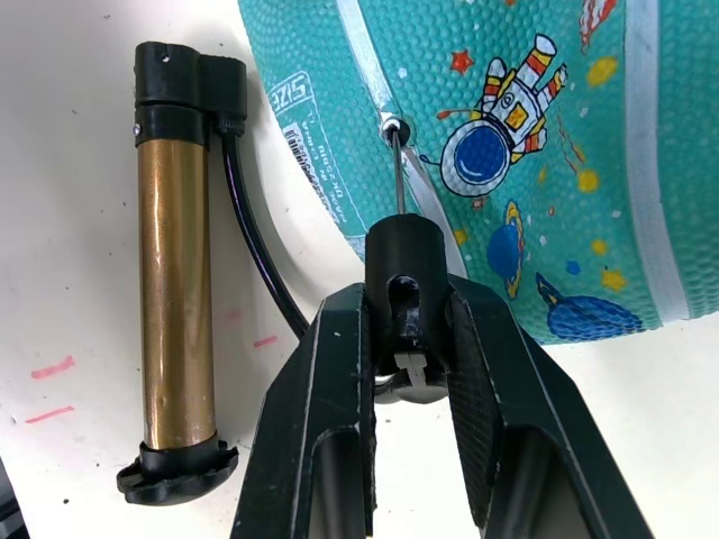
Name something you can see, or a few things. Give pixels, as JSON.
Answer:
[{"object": "needle", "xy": [399, 181]}]

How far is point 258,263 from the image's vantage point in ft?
0.633

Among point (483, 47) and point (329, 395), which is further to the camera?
point (483, 47)

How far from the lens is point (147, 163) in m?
0.175

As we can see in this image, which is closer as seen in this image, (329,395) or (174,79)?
(329,395)

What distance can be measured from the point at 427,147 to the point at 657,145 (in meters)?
0.050

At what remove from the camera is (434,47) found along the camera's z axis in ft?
0.345

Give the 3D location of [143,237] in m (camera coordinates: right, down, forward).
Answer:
(-0.089, -0.012, 0.179)

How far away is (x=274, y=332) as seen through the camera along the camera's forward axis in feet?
0.664

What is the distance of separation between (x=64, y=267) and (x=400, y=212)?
0.569ft

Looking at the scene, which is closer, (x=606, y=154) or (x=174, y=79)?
(x=606, y=154)

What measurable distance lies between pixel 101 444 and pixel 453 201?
0.199m

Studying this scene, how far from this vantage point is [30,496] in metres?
0.204

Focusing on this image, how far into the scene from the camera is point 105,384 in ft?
0.669

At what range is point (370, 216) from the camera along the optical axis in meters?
0.125

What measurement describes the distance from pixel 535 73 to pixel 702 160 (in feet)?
0.143

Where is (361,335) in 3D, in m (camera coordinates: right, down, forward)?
(0.000, 0.012, 0.076)

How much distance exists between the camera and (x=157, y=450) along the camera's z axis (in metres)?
0.178
